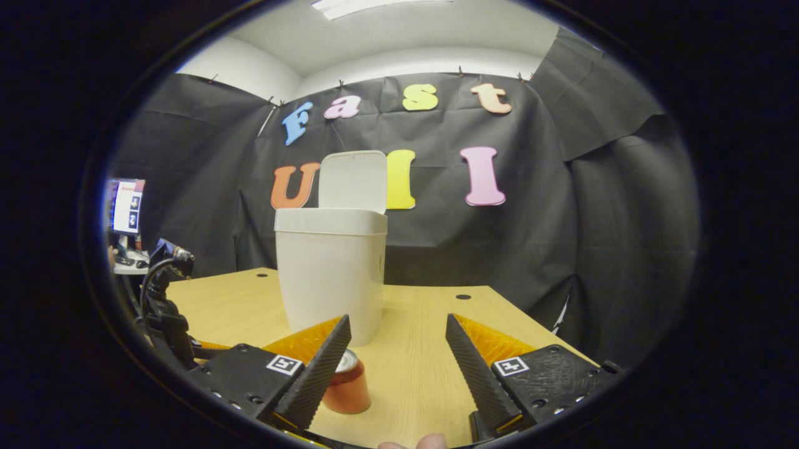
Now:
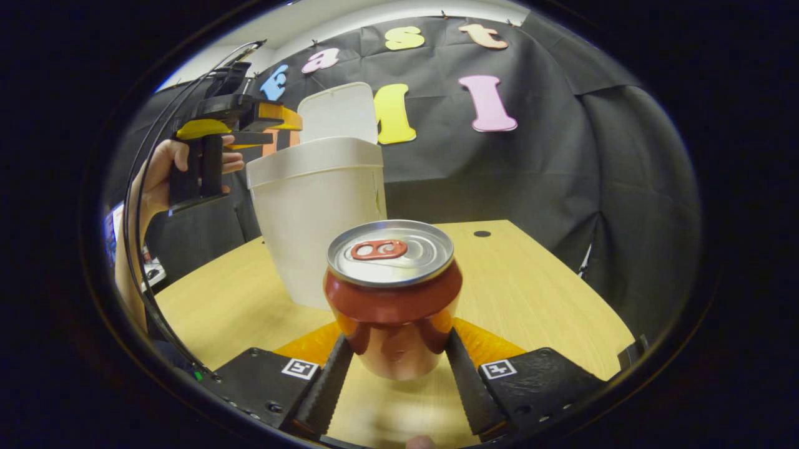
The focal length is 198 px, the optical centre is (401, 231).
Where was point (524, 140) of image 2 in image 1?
[510, 212]
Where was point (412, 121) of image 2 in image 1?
[413, 189]
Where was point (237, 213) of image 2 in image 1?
[235, 240]
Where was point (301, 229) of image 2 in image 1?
[313, 277]
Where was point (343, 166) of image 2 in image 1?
[359, 233]
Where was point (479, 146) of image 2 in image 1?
[469, 219]
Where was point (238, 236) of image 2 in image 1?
[231, 260]
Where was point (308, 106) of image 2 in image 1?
[329, 163]
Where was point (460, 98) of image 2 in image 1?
[458, 171]
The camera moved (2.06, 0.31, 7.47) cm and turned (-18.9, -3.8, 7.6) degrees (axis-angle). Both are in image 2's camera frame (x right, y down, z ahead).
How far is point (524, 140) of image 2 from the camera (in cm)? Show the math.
Same point in image 1: (510, 212)
Lens distortion: too large to triangulate
Estimated depth ≈ 54.6 cm
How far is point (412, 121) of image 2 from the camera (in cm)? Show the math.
Same point in image 1: (413, 189)
Lens distortion: too large to triangulate
Estimated depth ≈ 64.1 cm
